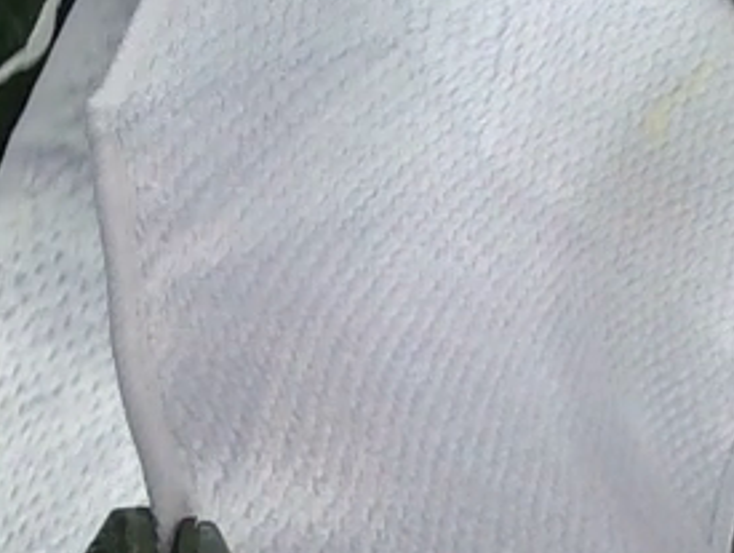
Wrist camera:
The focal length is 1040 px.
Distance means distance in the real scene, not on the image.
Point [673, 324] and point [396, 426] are 4.6 in apart.
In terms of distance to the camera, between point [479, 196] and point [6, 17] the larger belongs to point [479, 196].
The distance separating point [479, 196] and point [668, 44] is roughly 2.8 in.
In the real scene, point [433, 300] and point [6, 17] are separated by 4.6 in, point to point.
